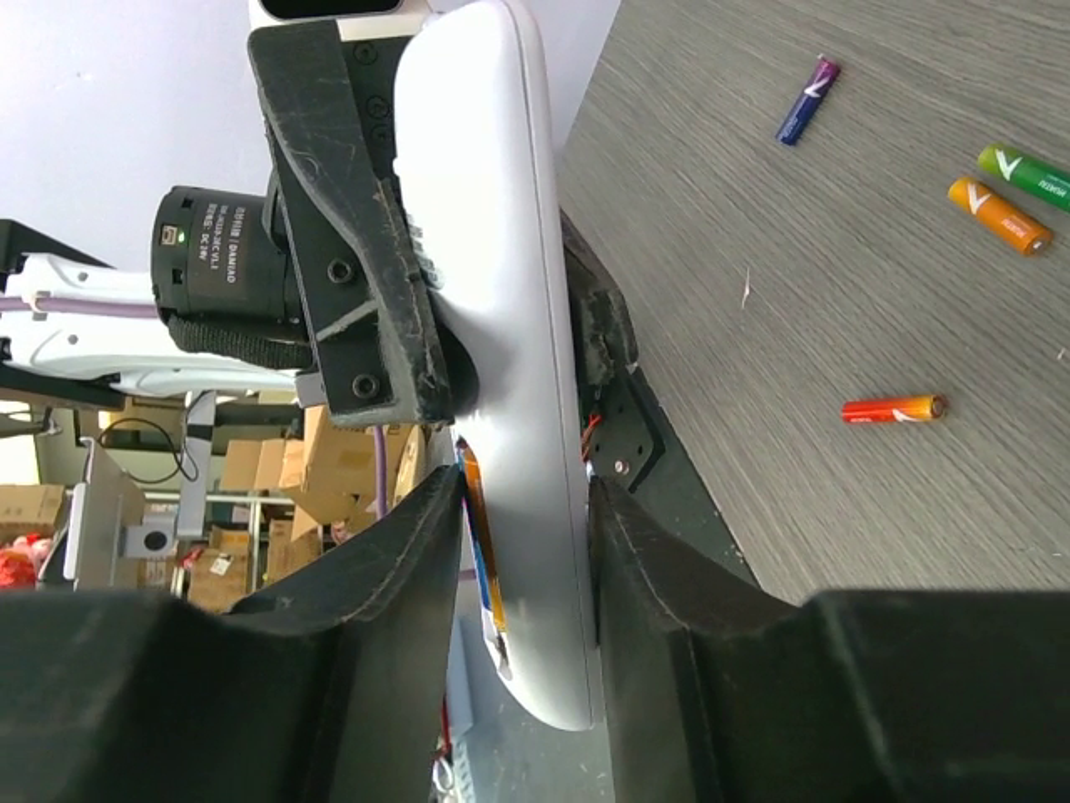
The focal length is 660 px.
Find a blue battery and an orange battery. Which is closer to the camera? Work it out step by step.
Blue battery: pixel (823, 79), depth ≈ 32.8 cm
Orange battery: pixel (912, 409), depth ≈ 26.4 cm
Comparison: 26.4 < 32.8
Closer: orange battery
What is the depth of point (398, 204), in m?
0.132
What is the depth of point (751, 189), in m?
0.379
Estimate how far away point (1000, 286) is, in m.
0.246
